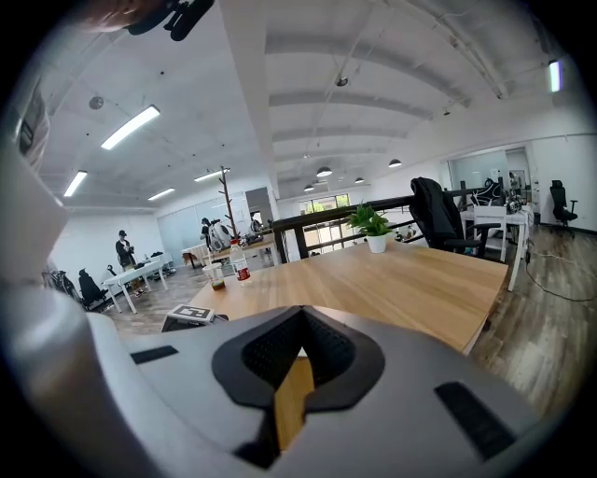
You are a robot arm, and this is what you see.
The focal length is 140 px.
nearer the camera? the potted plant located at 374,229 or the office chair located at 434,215 potted plant
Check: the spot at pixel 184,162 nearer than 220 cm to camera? Nope.
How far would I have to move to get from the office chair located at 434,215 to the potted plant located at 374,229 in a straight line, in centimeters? 65.3
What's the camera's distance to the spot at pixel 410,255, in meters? 0.556
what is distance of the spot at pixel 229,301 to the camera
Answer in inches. 19.4
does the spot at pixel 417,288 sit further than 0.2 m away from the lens Yep.
